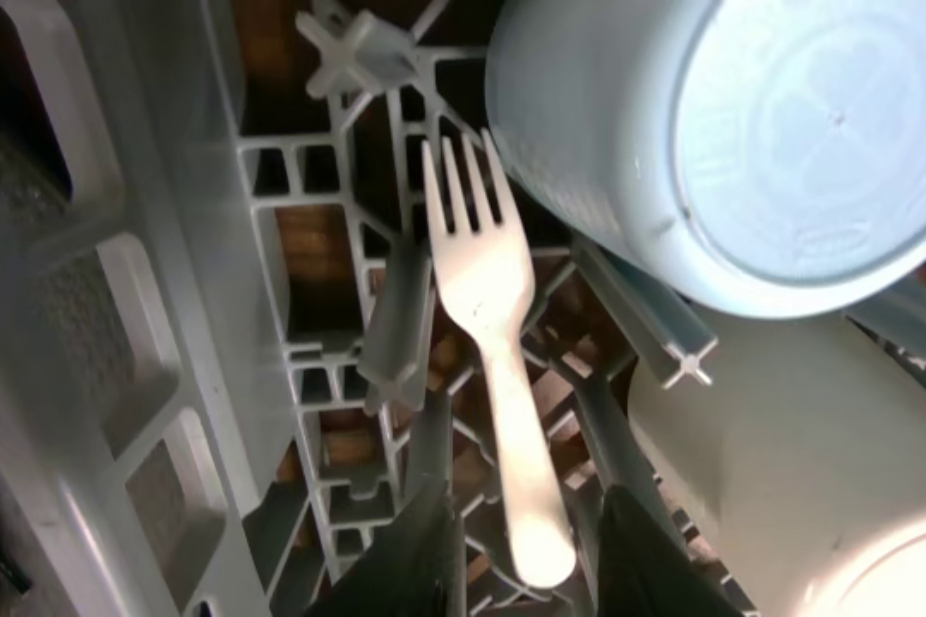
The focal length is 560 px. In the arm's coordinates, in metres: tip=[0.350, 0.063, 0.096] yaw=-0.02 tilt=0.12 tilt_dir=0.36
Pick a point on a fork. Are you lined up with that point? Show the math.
Fork: pixel (479, 256)
Going straight down, the gripper lands at: (492, 349)
Gap right in the image ≈ -0.004 m
Gap up in the image ≈ 0.027 m
Image right, in the arm's axes = (cos(yaw), sin(yaw)) = (cos(-0.02), sin(-0.02)) = (1.000, -0.020)
Image up, in the arm's axes = (-sin(yaw), cos(yaw)) = (0.020, 1.000)
Move = gap right × image right + gap up × image up = -0.004 × (1.000, -0.020) + 0.027 × (0.020, 1.000) = (-0.003, 0.027) m
Target = tip + move = (0.350, 0.063) + (-0.003, 0.027) = (0.347, 0.090) m
Length of the move = √((-0.003)² + 0.027²) = 0.027 m
Lined up (within 0.02 m)? 0.027 ≥ 0.02, so no
